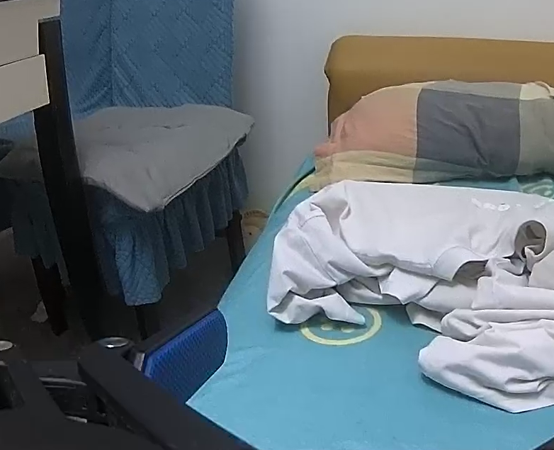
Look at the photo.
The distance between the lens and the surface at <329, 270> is 50 centimetres.
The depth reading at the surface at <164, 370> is 11 centimetres.
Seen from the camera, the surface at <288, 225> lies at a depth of 56 centimetres.
